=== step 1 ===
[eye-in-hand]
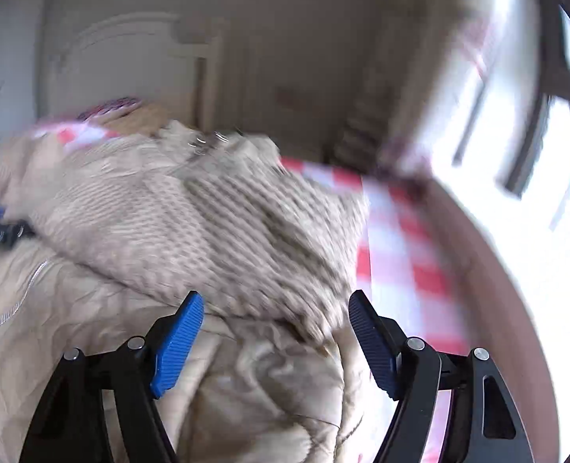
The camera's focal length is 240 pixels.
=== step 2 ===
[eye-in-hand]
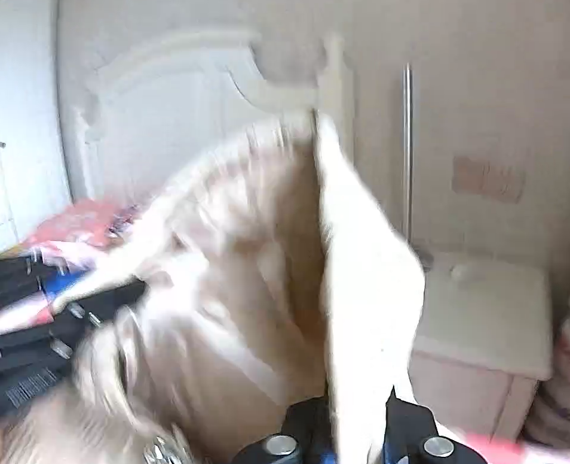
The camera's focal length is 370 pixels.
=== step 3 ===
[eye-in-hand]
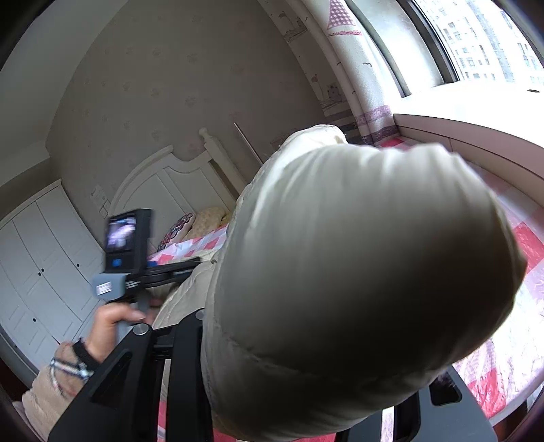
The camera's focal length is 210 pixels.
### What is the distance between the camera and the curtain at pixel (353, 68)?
375 millimetres

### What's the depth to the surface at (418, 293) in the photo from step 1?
212 millimetres

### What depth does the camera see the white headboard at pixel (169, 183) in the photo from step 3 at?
1327 millimetres

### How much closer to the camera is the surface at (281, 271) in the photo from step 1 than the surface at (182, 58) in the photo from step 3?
749 millimetres

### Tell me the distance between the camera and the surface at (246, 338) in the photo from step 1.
137 millimetres

